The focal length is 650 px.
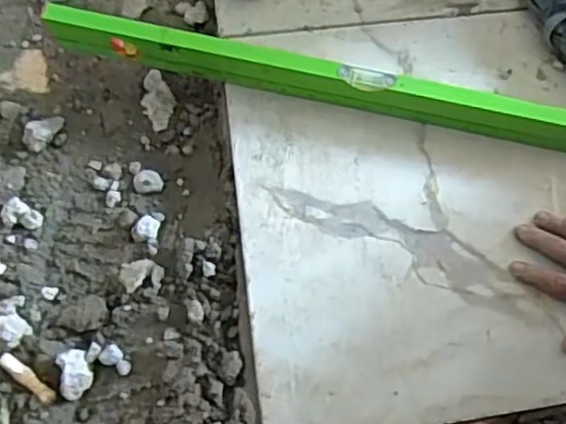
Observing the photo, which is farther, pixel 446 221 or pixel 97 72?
pixel 97 72

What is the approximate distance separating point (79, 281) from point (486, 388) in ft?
1.242

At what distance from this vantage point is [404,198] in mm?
596

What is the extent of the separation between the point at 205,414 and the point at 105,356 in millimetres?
104

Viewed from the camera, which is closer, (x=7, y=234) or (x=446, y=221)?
(x=446, y=221)

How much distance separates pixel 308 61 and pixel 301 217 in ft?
0.466

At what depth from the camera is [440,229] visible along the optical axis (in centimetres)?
58.3

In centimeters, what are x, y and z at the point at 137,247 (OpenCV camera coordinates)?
(-13.1, 3.3, 63.1)

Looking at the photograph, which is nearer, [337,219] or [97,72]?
[337,219]

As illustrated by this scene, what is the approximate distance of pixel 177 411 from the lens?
553 millimetres

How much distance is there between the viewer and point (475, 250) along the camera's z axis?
0.574 m

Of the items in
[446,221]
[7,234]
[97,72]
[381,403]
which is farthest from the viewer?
[97,72]

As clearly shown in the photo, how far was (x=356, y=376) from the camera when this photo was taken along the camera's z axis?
0.543m

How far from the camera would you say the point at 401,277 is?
0.569 m

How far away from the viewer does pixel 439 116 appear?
609mm

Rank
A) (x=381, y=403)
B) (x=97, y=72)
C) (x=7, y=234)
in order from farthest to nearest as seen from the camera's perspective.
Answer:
(x=97, y=72)
(x=7, y=234)
(x=381, y=403)

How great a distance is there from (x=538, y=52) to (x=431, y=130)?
0.494 ft

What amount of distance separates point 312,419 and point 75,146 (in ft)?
1.181

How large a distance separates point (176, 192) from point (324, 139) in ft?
0.505

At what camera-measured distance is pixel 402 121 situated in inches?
24.57

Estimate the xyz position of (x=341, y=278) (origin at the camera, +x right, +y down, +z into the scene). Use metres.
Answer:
(0.053, 0.059, 0.572)

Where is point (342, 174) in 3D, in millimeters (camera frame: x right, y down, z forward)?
(58, -35, 610)

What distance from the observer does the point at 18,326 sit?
1.989ft
